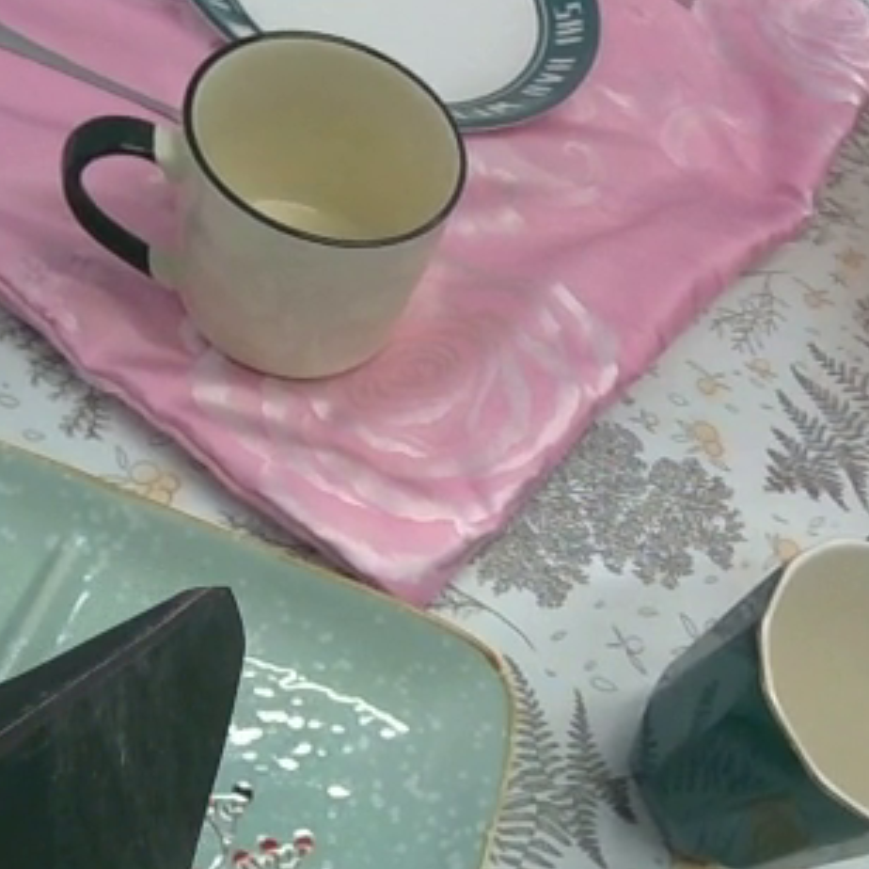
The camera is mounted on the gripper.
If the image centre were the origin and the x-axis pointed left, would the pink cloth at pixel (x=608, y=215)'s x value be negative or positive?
negative
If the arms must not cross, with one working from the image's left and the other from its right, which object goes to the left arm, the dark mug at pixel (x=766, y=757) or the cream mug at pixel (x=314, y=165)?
the cream mug
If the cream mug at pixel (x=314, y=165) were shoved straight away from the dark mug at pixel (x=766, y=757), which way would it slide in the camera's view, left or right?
left
